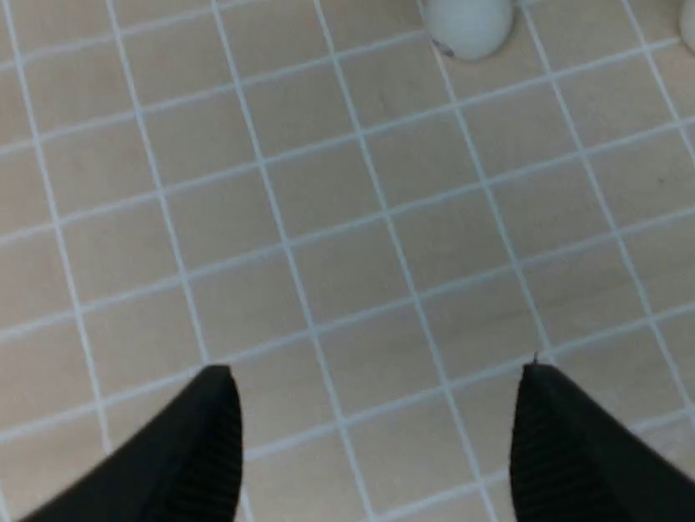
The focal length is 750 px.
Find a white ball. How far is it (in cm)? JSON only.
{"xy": [470, 2], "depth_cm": 32.8}
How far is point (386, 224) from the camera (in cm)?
34.0
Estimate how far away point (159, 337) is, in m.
0.33
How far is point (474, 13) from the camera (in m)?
0.33
